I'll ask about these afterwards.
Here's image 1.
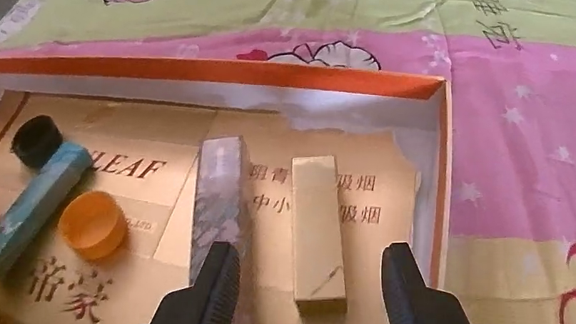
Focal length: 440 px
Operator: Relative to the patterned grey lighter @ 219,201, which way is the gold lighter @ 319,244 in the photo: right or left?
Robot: Right.
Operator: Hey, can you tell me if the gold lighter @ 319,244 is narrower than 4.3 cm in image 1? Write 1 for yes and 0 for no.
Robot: 1
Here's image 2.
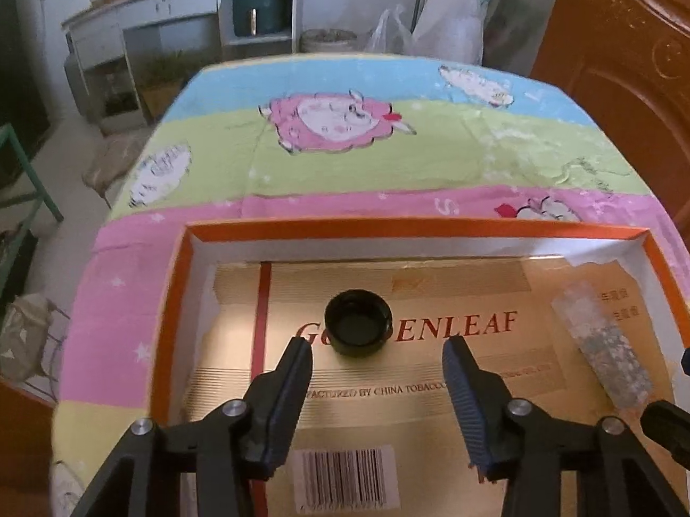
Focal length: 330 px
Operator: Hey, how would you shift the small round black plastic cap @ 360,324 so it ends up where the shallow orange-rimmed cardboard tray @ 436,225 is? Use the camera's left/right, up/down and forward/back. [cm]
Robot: 3.7 cm right, 4.7 cm up, 1.2 cm forward.
